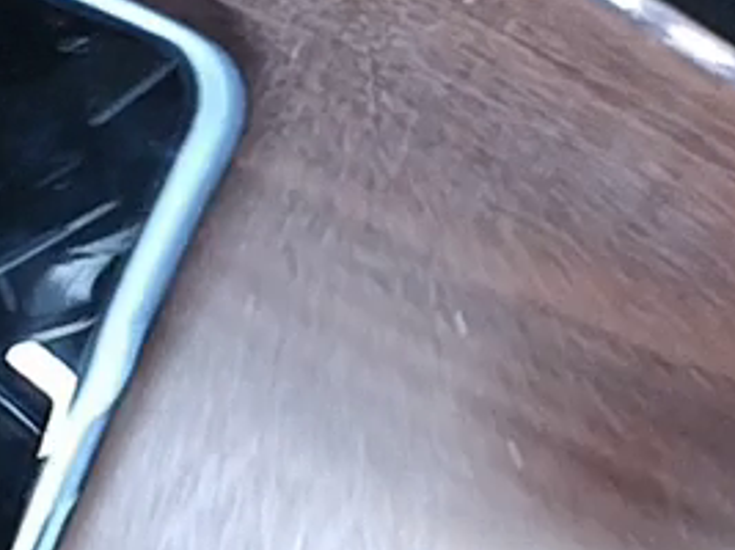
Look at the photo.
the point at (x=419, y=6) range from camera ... 0.149 m
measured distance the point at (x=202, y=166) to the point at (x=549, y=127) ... 0.056 m
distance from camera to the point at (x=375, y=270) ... 0.152 m
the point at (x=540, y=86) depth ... 0.144 m
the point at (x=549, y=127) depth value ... 0.144 m
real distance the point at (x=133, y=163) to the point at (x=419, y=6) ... 0.054 m
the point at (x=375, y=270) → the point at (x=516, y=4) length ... 0.049 m
